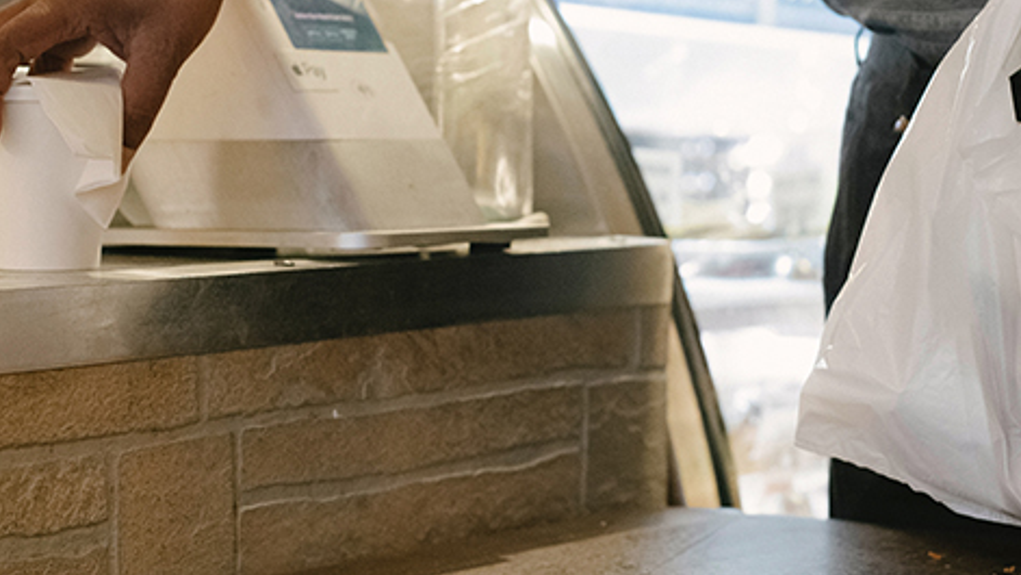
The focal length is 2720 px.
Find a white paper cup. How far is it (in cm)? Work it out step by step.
Pixel: (33, 194)
Opposite edges: (11, 85), (50, 270)
Size in the image = sqrt((50 - 11)**2 + (270 - 85)**2) = 189 px
Real size ~ 11.2 cm
Depth = focal length * real size / size in the image = 2720 * 11.2 / 189 = 161.2 cm
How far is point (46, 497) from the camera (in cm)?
151.4
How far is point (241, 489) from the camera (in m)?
1.632
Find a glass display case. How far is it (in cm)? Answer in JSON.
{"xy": [722, 144], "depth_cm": 270.9}
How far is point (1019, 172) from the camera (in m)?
1.501
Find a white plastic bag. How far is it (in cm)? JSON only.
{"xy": [996, 285], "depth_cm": 149.6}
